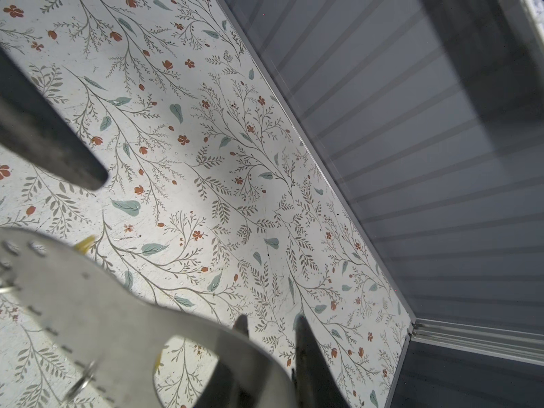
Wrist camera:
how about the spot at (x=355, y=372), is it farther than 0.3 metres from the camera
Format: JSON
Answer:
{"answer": true}
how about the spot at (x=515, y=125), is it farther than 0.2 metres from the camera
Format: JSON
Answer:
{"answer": true}
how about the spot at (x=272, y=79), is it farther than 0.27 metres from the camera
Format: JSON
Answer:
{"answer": true}
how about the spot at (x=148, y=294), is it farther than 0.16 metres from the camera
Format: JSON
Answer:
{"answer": true}
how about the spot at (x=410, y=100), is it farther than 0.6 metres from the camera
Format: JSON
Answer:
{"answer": false}
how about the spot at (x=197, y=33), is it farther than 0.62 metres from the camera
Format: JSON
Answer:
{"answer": false}
